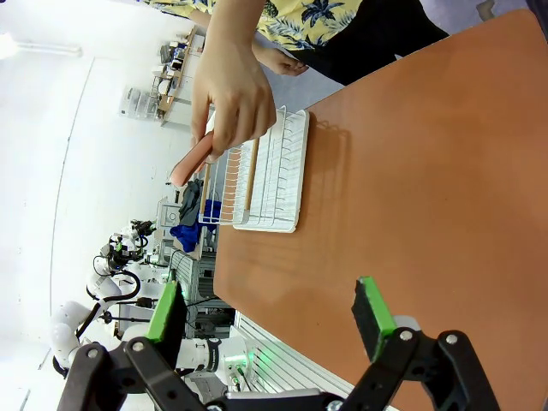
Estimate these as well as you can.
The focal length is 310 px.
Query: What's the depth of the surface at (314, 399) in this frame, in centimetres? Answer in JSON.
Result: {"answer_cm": 8.5}
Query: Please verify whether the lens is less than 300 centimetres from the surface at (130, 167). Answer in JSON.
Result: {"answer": false}
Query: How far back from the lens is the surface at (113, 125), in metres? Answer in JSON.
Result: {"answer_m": 5.152}
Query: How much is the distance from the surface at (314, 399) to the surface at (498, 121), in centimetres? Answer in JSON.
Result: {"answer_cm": 41.5}
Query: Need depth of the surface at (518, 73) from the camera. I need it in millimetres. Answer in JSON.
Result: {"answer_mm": 293}
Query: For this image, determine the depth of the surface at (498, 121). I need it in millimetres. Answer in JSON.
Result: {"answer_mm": 326}
